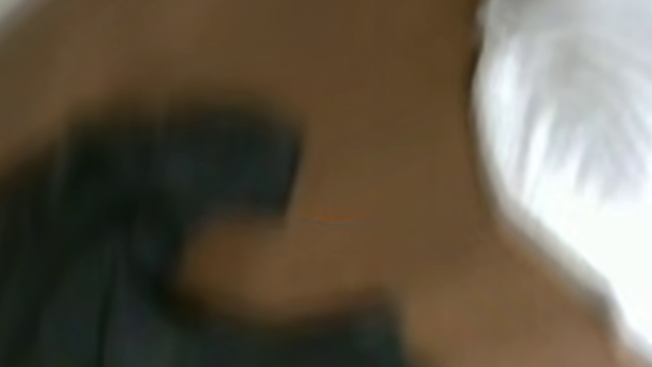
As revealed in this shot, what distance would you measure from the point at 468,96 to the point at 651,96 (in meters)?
0.11

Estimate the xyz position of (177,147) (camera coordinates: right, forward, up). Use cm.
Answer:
(-12.8, 54.0, 3.1)

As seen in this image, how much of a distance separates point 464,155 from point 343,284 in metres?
0.12

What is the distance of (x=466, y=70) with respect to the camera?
0.48 m

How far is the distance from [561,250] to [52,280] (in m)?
0.42

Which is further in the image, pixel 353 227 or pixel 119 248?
pixel 119 248

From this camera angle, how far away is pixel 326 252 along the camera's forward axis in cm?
49.2

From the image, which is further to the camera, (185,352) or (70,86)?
(70,86)

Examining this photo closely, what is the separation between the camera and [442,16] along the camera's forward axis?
1.612 feet

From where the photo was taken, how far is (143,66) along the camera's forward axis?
0.56m

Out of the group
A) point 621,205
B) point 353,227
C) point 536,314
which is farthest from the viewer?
point 353,227

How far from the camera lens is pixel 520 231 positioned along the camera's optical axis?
447mm

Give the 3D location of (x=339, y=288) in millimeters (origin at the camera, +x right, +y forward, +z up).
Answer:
(8, 485, -77)

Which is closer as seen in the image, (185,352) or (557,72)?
(557,72)

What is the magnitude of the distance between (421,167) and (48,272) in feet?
1.13

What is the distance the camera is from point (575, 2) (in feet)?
1.41

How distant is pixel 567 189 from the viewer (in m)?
0.42

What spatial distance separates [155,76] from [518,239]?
0.32 meters

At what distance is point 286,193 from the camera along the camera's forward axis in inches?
19.94

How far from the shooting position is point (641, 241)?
15.83 inches

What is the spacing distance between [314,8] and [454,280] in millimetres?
234

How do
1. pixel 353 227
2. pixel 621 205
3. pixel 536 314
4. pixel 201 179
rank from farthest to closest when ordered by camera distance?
1. pixel 201 179
2. pixel 353 227
3. pixel 536 314
4. pixel 621 205

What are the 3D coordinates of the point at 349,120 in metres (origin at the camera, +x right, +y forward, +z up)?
(0.016, 0.501, 0.048)
